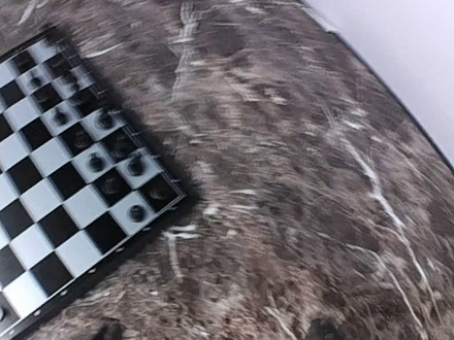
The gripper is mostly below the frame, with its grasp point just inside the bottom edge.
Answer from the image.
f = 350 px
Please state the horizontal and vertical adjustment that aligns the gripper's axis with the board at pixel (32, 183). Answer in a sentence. The alignment correction needed for the board at pixel (32, 183) in the end effector's frame is 178 mm to the left and 68 mm down.
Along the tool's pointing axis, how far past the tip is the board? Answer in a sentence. The remaining forward travel before the fingers are even with the board is 205 mm.
